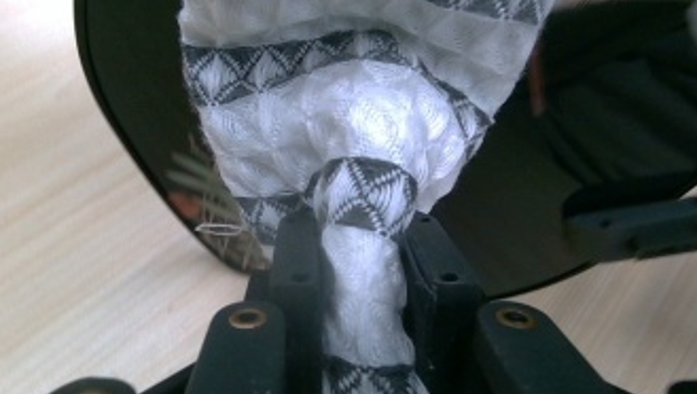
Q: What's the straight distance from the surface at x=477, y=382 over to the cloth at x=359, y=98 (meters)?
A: ~0.054 m
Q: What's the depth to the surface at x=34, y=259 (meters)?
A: ~0.199 m
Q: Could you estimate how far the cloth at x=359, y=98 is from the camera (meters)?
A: ~0.090 m
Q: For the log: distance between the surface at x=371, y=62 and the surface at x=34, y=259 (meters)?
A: ~0.191 m
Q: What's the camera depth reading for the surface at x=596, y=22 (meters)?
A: ~0.116 m
